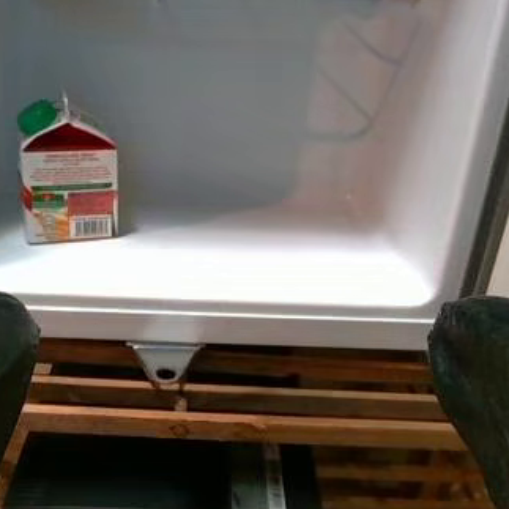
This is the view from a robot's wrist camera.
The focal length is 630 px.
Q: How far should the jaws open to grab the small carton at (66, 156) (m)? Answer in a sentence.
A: The small carton at (66, 156) is roughly 0.067 m across.
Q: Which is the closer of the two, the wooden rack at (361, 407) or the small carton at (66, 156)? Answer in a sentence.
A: Comparing the wooden rack at (361, 407) with the small carton at (66, 156), the nearer to the camera is the wooden rack.
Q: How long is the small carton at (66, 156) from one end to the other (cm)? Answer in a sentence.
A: Measured end to end, the small carton at (66, 156) is approximately 10.5 cm.
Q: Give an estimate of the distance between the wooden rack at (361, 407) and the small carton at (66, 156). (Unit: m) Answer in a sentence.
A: The real-world distance between the wooden rack at (361, 407) and the small carton at (66, 156) is approximately 0.261 m.
